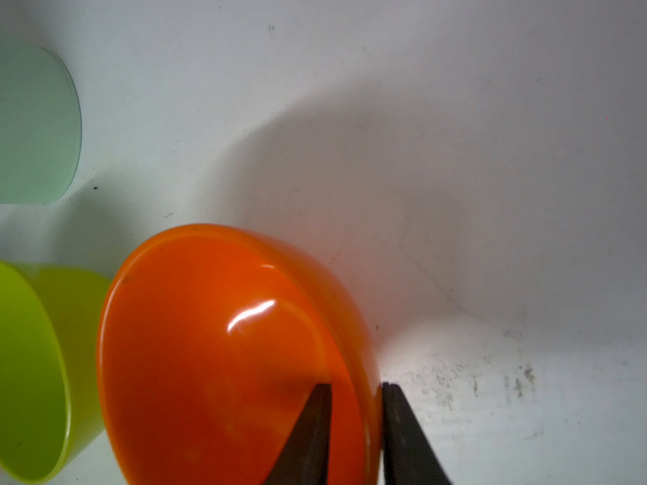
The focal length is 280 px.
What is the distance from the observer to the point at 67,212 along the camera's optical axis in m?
0.22

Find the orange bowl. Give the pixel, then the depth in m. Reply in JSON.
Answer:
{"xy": [219, 359], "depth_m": 0.133}

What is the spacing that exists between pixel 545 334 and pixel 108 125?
26.3 centimetres

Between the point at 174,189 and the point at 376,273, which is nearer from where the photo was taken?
the point at 376,273

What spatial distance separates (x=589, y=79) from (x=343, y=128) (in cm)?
9.1

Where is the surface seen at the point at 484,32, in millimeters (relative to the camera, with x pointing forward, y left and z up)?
(98, -61, 74)

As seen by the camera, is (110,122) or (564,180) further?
(110,122)

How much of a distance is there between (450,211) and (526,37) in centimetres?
6.4

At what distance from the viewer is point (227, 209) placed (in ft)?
0.51

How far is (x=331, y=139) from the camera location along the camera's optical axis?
0.13 m

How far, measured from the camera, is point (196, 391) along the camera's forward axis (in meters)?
0.13

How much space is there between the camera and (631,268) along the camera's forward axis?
0.277 ft

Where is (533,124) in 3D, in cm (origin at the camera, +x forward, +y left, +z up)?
(9.4, -7.7, 4.1)

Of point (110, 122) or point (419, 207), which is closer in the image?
point (419, 207)

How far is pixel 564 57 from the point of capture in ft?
0.29

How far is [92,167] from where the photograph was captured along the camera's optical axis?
0.665ft

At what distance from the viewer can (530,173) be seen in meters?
0.10

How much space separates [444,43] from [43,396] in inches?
11.57
